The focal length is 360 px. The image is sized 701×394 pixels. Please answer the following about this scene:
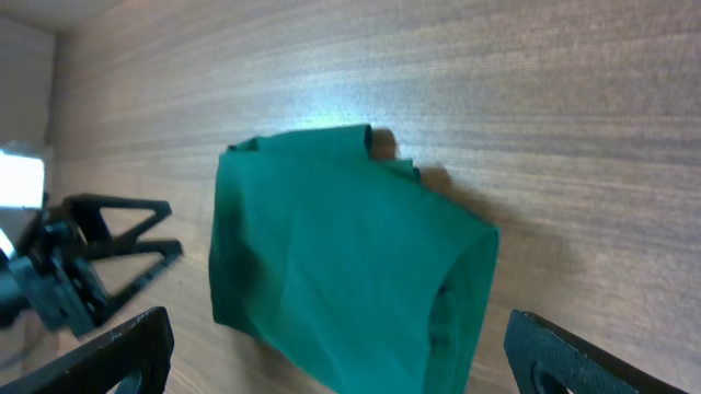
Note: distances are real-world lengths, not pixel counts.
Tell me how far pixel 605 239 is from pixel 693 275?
1.54 inches

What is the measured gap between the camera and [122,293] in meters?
0.258

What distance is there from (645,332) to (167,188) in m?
0.497

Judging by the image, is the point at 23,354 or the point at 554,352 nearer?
the point at 554,352

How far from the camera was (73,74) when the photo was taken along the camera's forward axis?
0.703 m

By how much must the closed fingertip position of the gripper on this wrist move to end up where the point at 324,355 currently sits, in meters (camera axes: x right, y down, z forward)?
(-0.016, 0.080, 0.160)

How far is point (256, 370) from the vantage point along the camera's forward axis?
35.4 cm

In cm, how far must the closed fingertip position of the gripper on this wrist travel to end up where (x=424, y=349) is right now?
13.5

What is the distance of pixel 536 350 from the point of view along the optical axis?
81mm

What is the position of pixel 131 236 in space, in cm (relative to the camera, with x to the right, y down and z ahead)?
(-21.1, 4.0, 34.6)

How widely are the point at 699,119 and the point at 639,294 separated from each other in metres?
0.095

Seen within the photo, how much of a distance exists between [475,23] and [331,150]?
13.9 cm

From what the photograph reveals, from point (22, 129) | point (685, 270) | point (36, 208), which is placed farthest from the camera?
point (22, 129)

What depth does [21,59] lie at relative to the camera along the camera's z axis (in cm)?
74.0

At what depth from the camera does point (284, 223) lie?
0.288 metres

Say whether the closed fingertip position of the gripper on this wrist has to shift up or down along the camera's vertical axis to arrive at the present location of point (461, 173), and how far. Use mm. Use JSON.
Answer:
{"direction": "up", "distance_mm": 51}

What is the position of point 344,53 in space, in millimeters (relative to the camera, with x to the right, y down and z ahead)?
(-2, -126, 313)

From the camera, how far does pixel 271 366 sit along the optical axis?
0.343 meters

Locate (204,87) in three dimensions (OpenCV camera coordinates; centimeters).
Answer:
(-17.5, -13.4, 43.4)

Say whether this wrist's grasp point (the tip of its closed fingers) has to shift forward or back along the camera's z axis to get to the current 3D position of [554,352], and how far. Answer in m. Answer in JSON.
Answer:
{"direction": "back", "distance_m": 0.020}

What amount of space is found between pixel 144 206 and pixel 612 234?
377 millimetres

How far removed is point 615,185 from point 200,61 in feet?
1.456

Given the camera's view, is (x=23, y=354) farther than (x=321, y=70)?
Yes

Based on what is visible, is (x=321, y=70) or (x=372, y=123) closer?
(x=372, y=123)

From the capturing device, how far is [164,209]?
1.172 ft

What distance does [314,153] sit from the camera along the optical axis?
0.296m

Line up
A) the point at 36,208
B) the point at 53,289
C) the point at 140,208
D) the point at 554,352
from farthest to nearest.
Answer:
1. the point at 140,208
2. the point at 36,208
3. the point at 53,289
4. the point at 554,352
